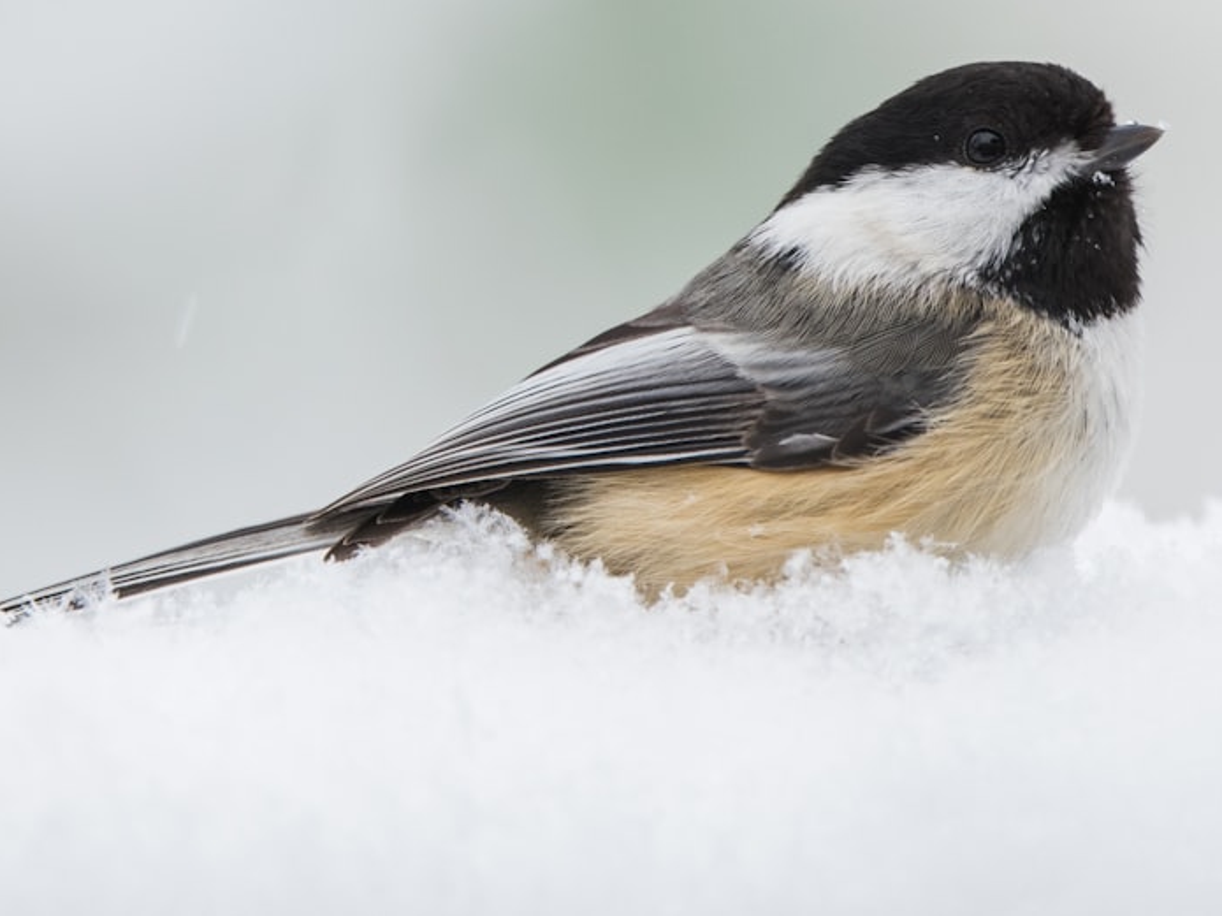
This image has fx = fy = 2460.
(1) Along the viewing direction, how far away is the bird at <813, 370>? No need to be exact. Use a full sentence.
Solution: From where the picture was taken, the bird at <813, 370> is about 25 cm away.
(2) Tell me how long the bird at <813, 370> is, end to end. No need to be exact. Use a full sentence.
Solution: End to end, the bird at <813, 370> spans about 12 cm.
